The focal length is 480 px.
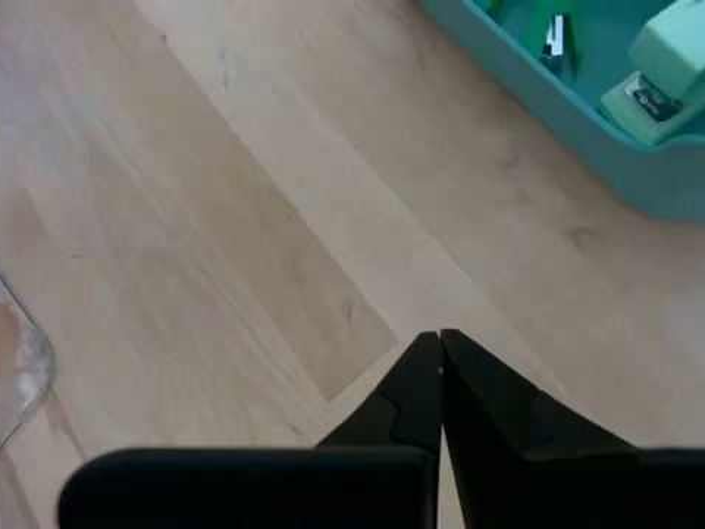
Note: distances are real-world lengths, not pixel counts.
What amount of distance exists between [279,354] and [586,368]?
0.151 metres

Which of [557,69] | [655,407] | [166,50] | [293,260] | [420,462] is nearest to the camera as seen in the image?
[420,462]

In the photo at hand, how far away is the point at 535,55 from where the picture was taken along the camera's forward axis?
0.717 ft

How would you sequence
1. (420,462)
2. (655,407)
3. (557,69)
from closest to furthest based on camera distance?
(420,462) → (655,407) → (557,69)

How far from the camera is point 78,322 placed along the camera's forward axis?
0.307 meters

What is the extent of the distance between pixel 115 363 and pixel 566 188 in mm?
269

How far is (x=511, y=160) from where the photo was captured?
0.755ft

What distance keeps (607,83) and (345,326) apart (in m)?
0.174

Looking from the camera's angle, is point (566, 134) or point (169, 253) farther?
point (169, 253)

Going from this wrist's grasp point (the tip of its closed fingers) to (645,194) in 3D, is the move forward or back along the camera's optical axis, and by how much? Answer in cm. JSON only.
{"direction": "forward", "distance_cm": 7.0}

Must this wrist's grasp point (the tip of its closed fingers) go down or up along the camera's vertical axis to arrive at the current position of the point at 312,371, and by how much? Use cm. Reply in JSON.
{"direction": "down", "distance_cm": 3.6}

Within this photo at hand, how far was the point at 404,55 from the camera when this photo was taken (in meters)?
0.262

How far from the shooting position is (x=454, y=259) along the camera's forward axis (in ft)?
0.758

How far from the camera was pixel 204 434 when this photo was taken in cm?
26.2

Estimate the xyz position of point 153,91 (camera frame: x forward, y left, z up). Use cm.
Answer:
(32.1, 12.9, 11.3)

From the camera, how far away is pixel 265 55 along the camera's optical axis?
295mm

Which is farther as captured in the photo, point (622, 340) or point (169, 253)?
point (169, 253)

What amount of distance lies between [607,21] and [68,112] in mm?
344

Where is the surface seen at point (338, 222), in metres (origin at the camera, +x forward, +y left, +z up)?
(0.257, 0.007, 0.022)

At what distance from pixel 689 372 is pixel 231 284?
22.9cm

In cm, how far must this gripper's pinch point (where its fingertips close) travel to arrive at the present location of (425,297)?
12.6

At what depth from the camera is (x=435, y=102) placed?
0.819ft

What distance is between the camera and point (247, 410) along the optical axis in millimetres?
256

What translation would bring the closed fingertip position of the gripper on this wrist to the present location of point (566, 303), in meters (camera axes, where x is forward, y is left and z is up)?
(0.102, -0.078, 0.001)

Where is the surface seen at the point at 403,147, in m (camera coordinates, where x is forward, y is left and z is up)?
(0.251, -0.027, 0.062)

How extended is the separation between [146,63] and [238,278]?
0.169 meters

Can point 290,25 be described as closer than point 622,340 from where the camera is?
No
